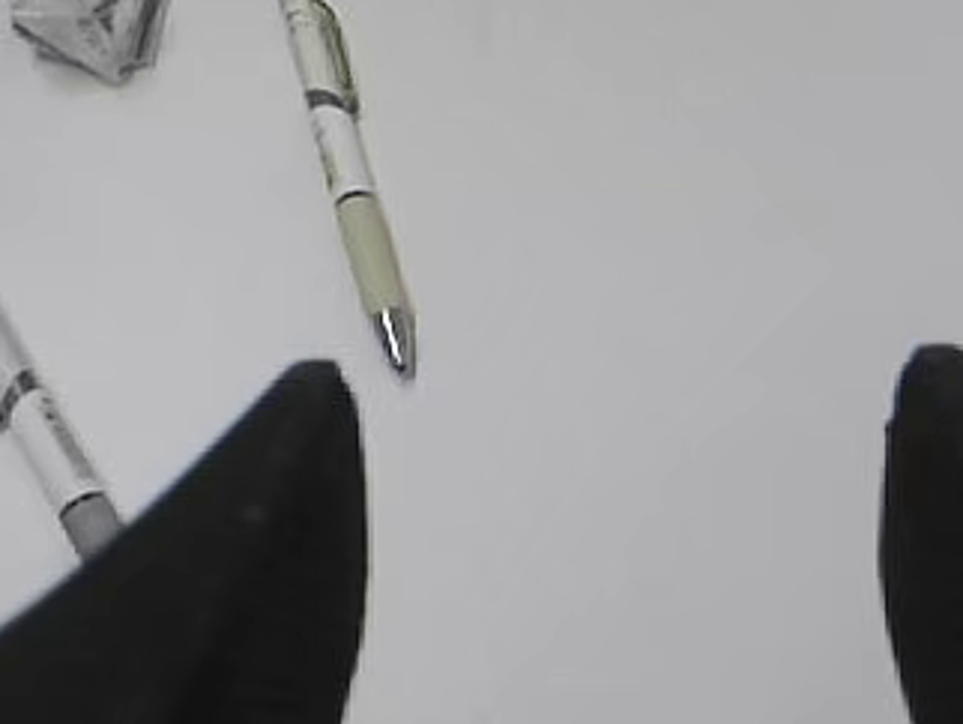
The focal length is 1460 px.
The lateral correction needed for the pen at column 315, row 31 is to the left.
The forward offset of the pen at column 315, row 31 from the gripper's fingertips along the approach axis is 31.7 cm.
